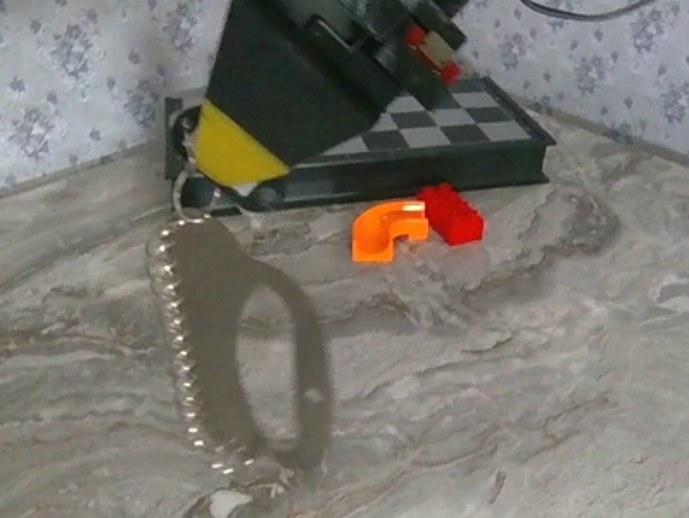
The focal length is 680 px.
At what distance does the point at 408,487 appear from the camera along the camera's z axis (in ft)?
1.19

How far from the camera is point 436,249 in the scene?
56.1 cm

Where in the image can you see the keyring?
[185,192]

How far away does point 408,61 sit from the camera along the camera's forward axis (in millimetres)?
197

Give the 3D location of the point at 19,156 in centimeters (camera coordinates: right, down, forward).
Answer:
(-30.6, -9.6, 66.7)

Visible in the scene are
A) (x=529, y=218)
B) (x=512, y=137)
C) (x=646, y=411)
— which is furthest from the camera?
(x=512, y=137)

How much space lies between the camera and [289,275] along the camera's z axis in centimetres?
53.2

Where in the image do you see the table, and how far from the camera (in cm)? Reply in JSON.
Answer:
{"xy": [605, 422], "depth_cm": 40.1}

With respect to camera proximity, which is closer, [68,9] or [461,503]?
[461,503]

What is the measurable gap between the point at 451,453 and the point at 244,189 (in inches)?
8.35

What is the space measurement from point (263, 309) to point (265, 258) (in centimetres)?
6.8

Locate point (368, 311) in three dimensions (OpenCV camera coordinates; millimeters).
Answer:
(18, 39, 493)

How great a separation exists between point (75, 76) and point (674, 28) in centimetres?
62.0

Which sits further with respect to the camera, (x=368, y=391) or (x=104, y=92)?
(x=104, y=92)

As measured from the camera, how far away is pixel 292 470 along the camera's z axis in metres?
0.38

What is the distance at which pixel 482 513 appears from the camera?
34.8 centimetres

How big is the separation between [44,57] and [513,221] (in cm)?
45.2

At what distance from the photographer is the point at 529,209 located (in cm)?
61.5

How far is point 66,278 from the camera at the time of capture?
1.743 ft
